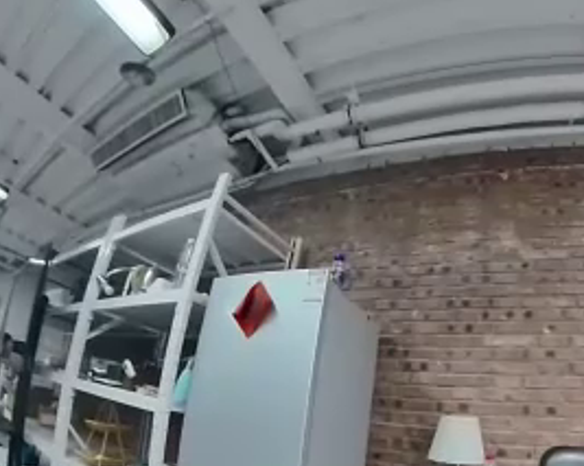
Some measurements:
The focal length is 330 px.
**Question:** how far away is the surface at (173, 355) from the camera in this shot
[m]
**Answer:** Estimated at 1.17m.

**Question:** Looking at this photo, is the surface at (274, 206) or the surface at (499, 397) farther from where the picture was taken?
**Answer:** That's the surface at (274, 206).

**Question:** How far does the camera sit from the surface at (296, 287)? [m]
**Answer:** It's roughly 1.07m from the lens.

